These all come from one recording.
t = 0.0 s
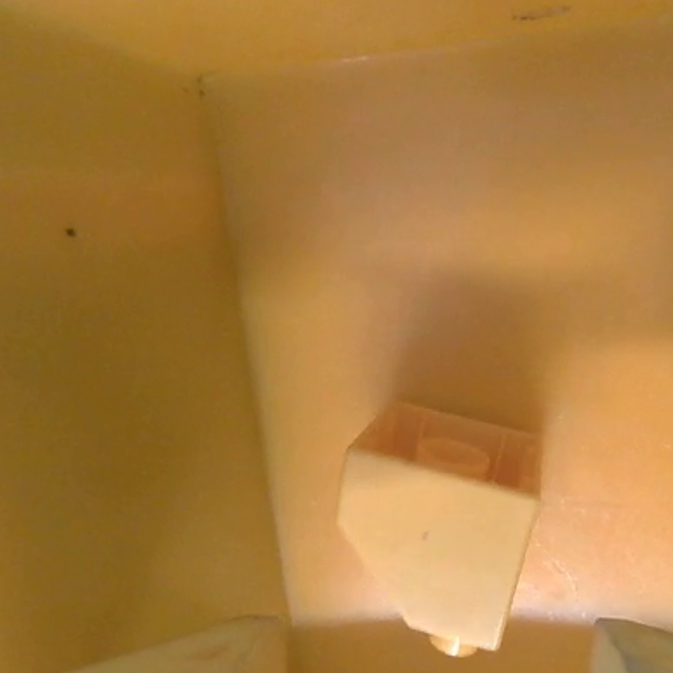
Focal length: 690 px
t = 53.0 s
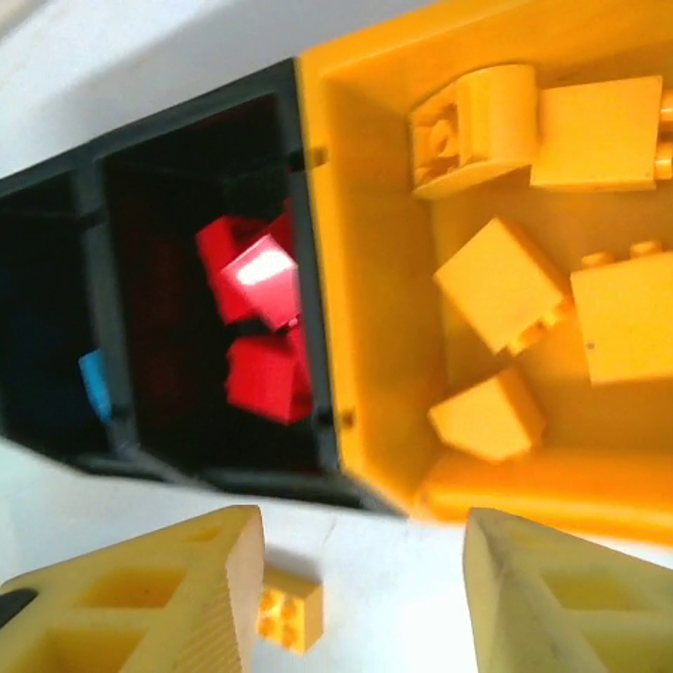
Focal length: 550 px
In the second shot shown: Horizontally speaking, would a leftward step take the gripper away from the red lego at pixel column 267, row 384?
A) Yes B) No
B

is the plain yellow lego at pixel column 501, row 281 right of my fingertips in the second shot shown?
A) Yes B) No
A

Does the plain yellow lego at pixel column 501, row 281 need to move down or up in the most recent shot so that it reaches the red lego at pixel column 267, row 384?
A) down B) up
A

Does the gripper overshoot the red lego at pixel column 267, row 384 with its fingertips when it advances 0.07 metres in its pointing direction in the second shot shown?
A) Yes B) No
B

